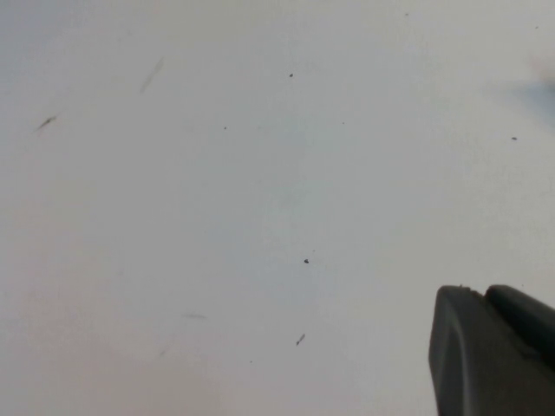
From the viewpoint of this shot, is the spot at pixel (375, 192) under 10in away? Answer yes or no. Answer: no
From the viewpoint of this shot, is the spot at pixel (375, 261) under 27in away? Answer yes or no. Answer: yes
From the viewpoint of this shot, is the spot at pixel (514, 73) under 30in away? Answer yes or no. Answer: yes
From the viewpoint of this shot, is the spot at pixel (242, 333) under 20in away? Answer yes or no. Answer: yes
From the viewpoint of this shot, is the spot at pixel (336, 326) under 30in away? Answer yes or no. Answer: yes
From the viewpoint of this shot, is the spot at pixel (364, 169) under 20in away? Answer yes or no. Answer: yes
